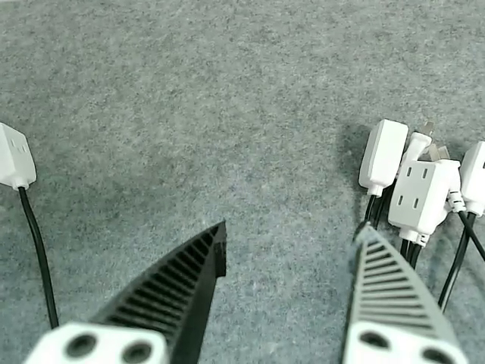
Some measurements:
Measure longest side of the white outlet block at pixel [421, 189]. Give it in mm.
Roughly 55 millimeters.
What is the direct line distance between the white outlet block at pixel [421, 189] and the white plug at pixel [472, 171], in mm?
Roughly 49 millimeters.
